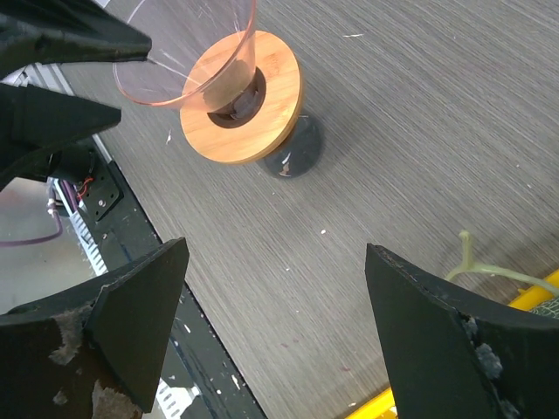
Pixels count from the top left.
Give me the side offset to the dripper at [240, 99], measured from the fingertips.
Left: 3.0 centimetres
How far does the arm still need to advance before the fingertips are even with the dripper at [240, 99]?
16.3 centimetres
